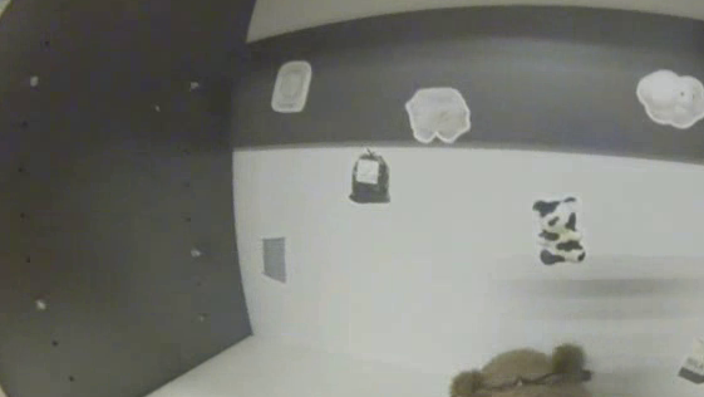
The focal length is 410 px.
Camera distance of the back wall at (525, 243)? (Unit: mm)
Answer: 261
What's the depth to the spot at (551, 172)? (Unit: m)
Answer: 0.247
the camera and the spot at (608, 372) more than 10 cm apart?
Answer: Yes
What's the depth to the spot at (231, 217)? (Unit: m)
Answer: 0.398
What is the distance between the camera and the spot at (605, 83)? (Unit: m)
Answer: 0.222
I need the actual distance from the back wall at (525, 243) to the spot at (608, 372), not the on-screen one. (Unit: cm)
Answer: 13.9
